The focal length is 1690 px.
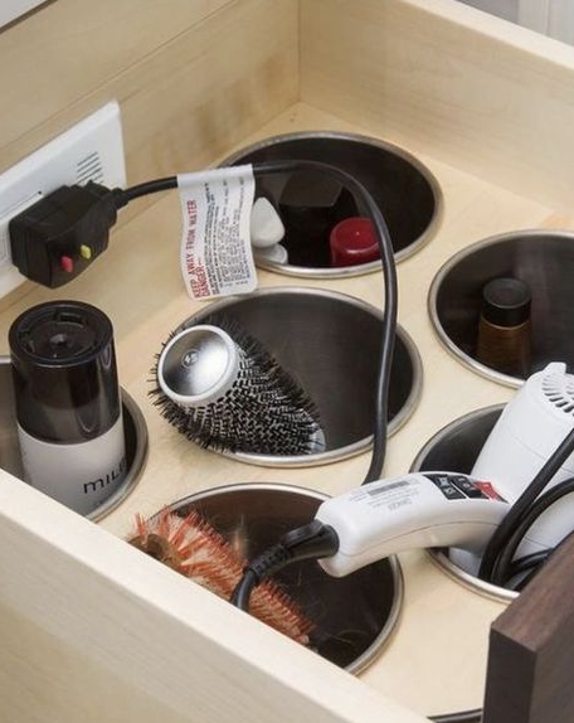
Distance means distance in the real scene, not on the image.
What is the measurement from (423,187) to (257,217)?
0.12m

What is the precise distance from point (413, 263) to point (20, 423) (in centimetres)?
29

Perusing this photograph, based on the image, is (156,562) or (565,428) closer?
(156,562)

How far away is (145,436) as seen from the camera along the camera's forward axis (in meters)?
0.96

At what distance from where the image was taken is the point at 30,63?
0.96m

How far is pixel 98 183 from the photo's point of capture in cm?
104

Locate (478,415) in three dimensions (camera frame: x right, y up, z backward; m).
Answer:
(0.11, -0.03, -0.98)

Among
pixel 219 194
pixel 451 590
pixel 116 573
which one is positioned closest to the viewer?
pixel 116 573

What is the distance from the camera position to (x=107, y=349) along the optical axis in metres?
0.90

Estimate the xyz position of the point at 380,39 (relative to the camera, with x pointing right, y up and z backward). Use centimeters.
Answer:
(6, 21, -113)

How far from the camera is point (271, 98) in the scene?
1.18 m

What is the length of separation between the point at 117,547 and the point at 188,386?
22cm

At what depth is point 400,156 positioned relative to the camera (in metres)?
1.15

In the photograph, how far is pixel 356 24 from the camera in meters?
1.14

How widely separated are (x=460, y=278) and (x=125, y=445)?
0.25m

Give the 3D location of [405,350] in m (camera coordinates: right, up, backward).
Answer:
(0.07, 0.01, -1.02)

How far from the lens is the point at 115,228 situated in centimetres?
108

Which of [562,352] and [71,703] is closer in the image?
[71,703]

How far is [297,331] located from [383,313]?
0.07 metres

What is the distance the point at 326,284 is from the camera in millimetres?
1067

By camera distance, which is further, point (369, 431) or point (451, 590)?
point (369, 431)

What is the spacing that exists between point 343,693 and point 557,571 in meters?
0.11

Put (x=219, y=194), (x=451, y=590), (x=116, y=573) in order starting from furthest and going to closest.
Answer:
1. (x=219, y=194)
2. (x=451, y=590)
3. (x=116, y=573)
